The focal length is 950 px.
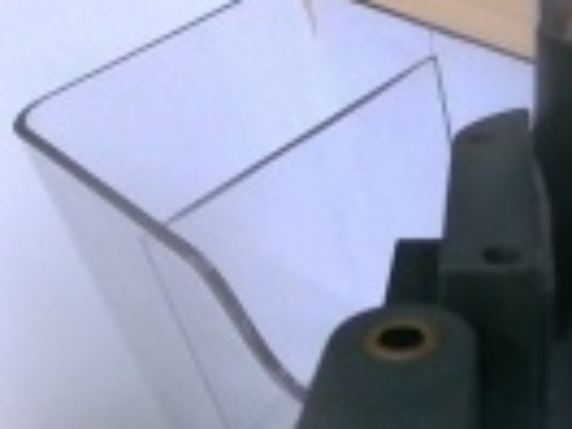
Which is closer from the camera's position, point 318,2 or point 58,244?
point 318,2

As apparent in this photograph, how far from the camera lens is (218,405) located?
162 mm

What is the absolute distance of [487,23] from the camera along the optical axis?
0.402 metres

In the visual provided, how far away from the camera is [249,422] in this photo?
152mm

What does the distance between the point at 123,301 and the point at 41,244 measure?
0.148 m

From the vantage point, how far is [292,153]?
15.0 cm

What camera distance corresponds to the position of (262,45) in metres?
0.188

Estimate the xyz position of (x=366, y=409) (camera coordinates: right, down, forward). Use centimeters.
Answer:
(0.5, 1.3, 6.3)

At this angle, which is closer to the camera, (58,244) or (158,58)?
(158,58)

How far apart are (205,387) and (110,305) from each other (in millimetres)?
35

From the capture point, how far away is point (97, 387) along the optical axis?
0.859 ft

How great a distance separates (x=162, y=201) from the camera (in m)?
0.185

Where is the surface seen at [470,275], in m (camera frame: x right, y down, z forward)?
(0.014, 0.005, 0.073)

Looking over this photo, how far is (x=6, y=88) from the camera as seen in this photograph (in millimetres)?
413

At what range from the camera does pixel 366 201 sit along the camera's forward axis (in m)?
0.167

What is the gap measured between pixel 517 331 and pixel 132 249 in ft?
0.282

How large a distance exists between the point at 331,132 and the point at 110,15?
0.316 meters

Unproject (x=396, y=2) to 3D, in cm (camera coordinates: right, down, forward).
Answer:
(5.2, -10.1, 44.3)

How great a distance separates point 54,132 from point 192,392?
1.98 inches

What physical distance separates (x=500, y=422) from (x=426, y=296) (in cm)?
1.3
